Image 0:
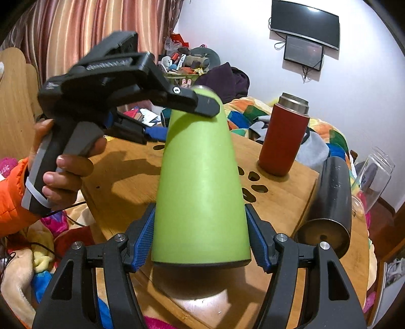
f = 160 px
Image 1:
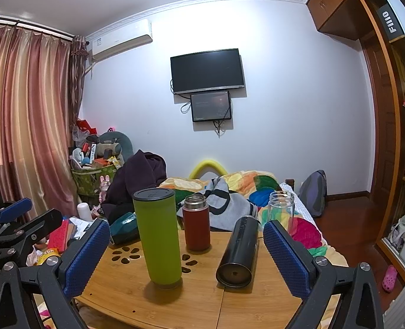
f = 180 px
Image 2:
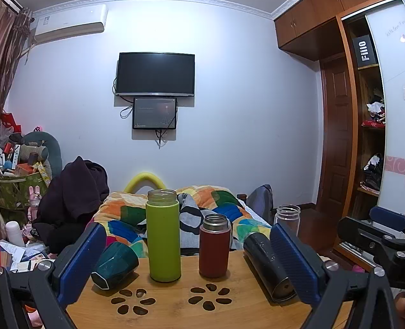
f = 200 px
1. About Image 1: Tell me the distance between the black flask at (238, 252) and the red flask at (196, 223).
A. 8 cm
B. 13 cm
B.
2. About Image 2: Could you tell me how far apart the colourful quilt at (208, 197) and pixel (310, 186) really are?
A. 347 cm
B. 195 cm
B.
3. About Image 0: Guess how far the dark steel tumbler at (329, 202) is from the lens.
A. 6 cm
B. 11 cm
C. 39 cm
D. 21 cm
B.
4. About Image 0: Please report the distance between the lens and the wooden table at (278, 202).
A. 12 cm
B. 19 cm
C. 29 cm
B.
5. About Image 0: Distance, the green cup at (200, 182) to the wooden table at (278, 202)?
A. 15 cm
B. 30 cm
A.
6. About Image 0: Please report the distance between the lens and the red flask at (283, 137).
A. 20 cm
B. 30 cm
A.
